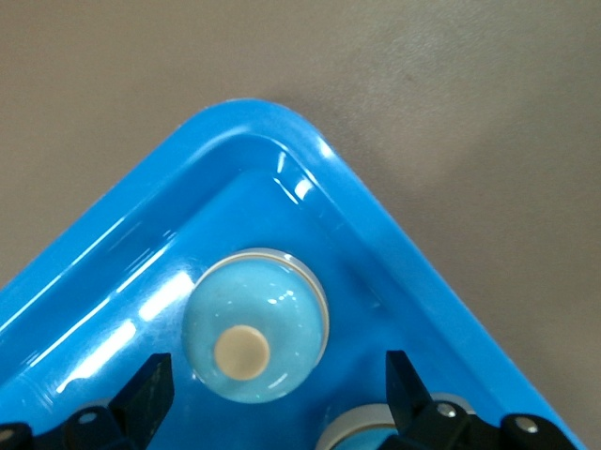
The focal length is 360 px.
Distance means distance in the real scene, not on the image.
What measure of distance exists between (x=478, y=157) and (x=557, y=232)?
5.1 centimetres

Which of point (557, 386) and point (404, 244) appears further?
point (557, 386)

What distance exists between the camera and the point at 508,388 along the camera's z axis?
14.2 centimetres

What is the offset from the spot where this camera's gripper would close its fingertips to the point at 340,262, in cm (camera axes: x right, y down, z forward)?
(2.9, -4.3, 0.7)

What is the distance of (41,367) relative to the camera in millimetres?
179

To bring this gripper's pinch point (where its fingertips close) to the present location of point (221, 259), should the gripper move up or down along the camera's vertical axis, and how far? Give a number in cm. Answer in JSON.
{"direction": "up", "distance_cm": 4.5}

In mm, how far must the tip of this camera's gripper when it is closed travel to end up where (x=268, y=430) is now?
45

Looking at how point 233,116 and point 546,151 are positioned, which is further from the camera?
point 546,151

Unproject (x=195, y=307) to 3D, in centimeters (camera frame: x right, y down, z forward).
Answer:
(-4.3, 3.3, 14.5)

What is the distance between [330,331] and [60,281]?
0.383ft

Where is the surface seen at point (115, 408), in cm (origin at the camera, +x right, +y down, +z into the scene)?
(-5.9, 5.7, 11.3)

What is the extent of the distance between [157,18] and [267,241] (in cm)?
11.6

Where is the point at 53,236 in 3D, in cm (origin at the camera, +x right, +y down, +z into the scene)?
(-12.3, 0.5, 17.8)

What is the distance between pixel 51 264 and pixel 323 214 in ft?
0.359

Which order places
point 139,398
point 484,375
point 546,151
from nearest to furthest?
point 139,398
point 484,375
point 546,151

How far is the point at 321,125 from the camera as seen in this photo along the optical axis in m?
0.168

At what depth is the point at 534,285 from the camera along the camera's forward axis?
170 millimetres

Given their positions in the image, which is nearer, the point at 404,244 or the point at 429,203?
the point at 404,244

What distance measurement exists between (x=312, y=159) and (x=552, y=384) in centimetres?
15.9

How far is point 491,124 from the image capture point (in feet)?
0.541

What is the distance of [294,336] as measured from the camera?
140 mm

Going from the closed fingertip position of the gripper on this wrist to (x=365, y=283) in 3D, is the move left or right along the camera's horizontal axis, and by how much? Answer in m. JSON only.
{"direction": "right", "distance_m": 0.041}

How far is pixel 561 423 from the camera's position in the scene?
142mm

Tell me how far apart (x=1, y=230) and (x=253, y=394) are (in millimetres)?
150

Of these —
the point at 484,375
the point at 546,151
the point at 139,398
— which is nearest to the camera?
the point at 139,398

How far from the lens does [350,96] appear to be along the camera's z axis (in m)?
0.167

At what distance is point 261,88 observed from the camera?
0.168m
